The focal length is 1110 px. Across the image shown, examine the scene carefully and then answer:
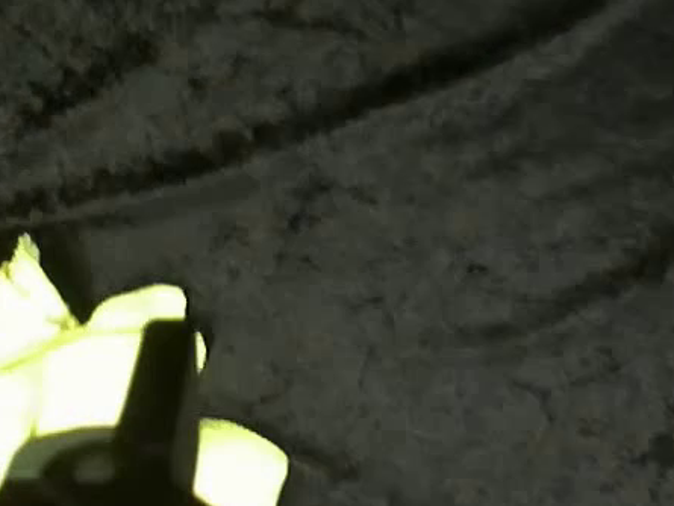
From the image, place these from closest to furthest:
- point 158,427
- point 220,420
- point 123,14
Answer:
point 158,427, point 123,14, point 220,420

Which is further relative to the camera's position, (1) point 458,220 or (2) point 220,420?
(2) point 220,420

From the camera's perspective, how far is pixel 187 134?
0.43 metres

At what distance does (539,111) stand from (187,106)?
133 mm

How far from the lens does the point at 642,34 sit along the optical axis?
0.39 m

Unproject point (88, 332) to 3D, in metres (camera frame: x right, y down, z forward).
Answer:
(-0.101, 0.032, 0.446)

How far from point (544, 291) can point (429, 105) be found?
88 millimetres

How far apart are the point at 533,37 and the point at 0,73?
0.20m

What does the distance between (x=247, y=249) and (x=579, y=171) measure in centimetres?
13.2

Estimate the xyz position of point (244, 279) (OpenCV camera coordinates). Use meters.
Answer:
(-0.038, 0.011, 0.450)

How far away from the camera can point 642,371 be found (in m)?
0.45

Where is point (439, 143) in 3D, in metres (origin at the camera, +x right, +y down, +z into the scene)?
(0.038, -0.041, 0.418)

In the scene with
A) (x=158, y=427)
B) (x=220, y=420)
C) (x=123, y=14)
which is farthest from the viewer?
(x=220, y=420)

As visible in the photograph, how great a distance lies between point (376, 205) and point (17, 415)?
162 millimetres

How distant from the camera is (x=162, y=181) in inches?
17.21

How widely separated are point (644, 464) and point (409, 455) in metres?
0.10

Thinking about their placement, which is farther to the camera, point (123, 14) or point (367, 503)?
point (367, 503)

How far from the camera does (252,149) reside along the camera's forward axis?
0.43 meters

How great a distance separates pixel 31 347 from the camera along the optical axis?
0.44 m

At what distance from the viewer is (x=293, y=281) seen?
0.45 m

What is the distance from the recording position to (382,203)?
1.412ft

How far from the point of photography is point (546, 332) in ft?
1.46

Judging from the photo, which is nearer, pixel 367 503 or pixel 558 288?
pixel 558 288
